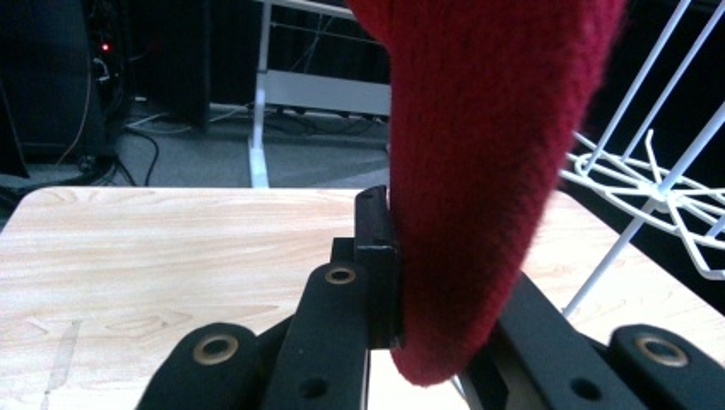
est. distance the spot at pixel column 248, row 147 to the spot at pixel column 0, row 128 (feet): 2.7
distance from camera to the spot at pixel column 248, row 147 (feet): 5.7
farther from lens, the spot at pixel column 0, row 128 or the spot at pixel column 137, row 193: spot at pixel column 0, row 128
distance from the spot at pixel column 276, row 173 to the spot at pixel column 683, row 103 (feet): 5.1
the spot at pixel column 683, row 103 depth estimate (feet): 4.3
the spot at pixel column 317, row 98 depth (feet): 5.5
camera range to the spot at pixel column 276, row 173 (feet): 5.3
